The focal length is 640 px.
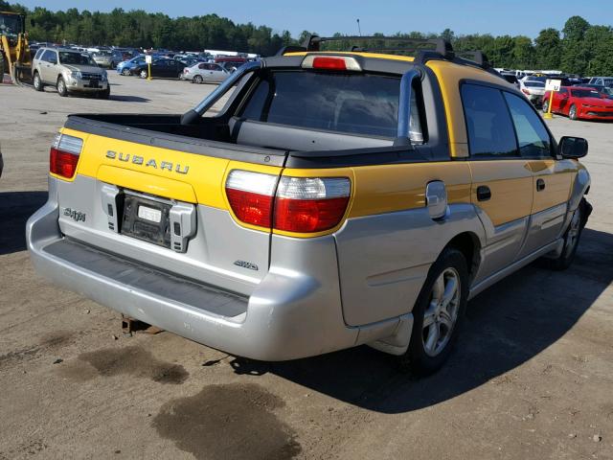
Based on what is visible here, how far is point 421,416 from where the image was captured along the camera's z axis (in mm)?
3457

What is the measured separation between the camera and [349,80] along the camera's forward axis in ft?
13.9

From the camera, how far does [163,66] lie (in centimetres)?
4547

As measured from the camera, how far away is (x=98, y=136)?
3531 millimetres

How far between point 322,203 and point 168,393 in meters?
1.46

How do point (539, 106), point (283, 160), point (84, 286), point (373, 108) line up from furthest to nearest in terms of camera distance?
point (539, 106) > point (373, 108) > point (84, 286) > point (283, 160)

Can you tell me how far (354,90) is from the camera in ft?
13.7

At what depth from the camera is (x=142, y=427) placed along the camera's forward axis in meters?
3.17

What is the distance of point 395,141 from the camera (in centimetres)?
362

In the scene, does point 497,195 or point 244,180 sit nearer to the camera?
point 244,180

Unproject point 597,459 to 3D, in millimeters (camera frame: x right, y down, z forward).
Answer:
(1439, 1135, 3186)

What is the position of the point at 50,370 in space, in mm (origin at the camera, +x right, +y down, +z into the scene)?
(-1463, 801, 3676)

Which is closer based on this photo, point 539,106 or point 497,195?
point 497,195

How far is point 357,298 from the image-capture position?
3.08 m

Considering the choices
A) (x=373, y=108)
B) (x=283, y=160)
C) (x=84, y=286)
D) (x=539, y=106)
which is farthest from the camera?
(x=539, y=106)

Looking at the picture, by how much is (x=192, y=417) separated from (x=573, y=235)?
454cm

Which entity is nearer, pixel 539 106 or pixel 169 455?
pixel 169 455

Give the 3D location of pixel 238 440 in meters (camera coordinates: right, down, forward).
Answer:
(-0.33, 1.02, 3.12)

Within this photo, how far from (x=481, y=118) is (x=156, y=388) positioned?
2.71 m

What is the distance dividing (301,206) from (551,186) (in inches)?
125

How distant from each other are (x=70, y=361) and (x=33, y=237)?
762mm

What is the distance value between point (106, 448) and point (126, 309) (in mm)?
665

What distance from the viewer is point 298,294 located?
283 cm
